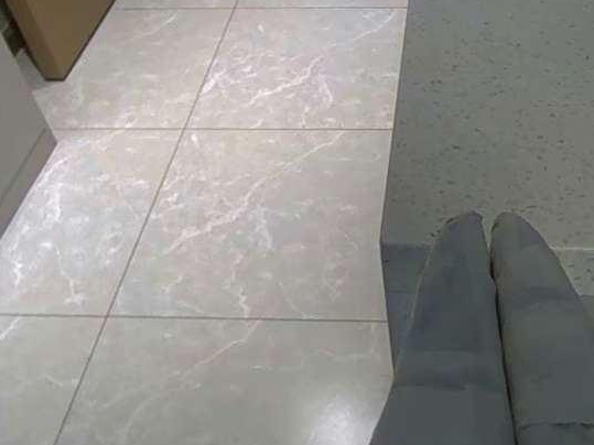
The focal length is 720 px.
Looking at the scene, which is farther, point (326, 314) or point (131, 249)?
point (131, 249)

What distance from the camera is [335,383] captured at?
1.288 m

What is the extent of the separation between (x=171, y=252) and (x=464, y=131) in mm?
1226

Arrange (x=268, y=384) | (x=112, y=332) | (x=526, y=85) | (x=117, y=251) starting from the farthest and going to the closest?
(x=117, y=251) > (x=112, y=332) > (x=268, y=384) > (x=526, y=85)

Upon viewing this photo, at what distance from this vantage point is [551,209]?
371 mm

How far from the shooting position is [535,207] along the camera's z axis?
37.3cm

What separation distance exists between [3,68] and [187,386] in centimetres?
84.9

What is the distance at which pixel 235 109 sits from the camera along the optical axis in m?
1.943

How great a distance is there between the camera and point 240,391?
1.311 meters

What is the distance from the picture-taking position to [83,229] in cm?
168.8

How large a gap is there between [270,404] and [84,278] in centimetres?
52.8

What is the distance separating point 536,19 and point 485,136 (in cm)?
14.3

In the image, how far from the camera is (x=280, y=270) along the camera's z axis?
1.506 metres

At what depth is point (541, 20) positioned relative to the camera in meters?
0.506

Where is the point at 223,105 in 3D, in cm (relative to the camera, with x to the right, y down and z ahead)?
(-18.2, -30.3, 196.7)

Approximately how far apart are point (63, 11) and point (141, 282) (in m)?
0.952

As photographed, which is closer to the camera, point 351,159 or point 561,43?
point 561,43

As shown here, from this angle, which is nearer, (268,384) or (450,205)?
(450,205)

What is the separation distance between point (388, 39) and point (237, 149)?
59.6 cm

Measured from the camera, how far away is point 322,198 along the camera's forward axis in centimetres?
164.8

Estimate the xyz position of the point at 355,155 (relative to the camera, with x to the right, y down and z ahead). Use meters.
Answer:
(0.146, -0.157, 1.739)

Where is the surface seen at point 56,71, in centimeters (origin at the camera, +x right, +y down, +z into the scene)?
(-63.4, -40.4, 211.6)

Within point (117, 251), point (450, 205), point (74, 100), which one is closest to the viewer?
point (450, 205)
